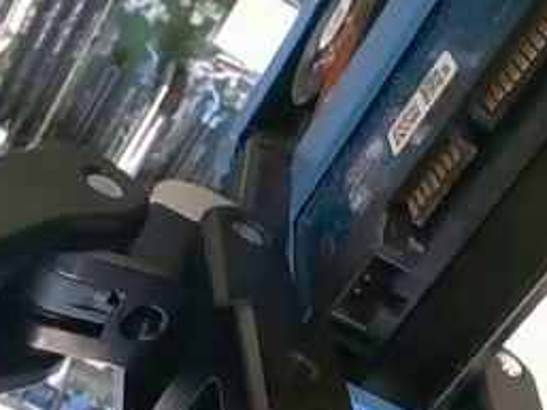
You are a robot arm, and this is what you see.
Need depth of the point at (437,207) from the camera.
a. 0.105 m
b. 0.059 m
a.
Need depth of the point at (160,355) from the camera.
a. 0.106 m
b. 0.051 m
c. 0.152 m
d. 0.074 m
a.
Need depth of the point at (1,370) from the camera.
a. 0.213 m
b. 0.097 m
b.
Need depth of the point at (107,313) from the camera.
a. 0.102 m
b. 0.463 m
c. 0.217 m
a.
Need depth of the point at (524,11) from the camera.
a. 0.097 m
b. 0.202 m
a.
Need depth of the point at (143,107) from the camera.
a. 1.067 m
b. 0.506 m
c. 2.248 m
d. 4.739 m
b.
